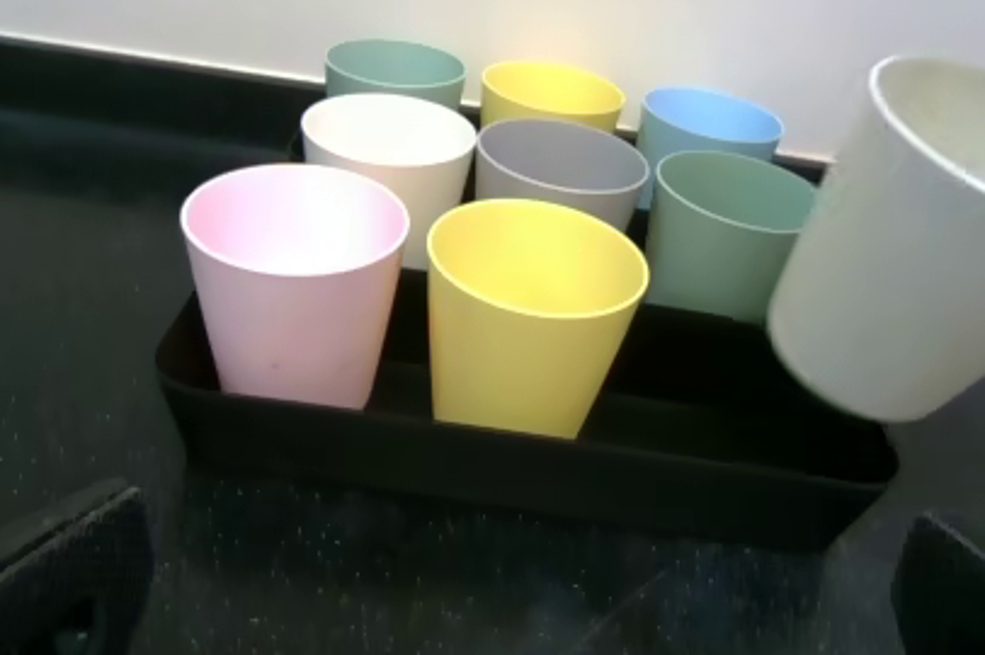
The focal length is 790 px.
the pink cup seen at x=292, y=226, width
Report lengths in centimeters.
roughly 6.4 centimeters
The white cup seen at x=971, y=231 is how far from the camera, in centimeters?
roughly 17.5 centimeters
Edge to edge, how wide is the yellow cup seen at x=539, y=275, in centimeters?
roughly 6.5 centimeters
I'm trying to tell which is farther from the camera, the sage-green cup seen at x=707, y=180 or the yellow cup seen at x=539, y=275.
the sage-green cup
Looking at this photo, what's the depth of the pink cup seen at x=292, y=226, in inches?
roughly 11.8 inches
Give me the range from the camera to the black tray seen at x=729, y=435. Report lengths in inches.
roughly 13.3 inches
